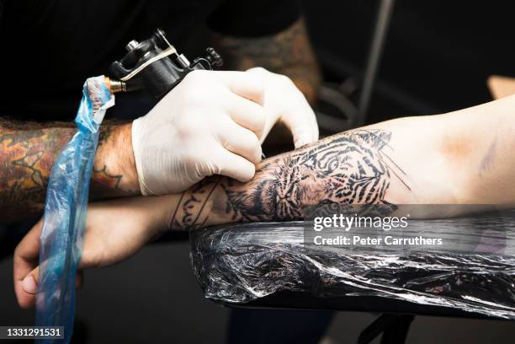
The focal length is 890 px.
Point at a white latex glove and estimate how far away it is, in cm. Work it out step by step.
Pixel: (201, 131)
Endpoints: (139, 174), (262, 89)
Apparent span = √((262 - 139)² + (174 - 89)²) = 150 px
Physical span ≈ 12.5 cm
Depth = focal length · physical span / apparent span = 890 · 12.5 / 150 = 74.2 cm
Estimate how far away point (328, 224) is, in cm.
70.6
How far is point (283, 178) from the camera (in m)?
0.765
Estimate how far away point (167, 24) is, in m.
1.007
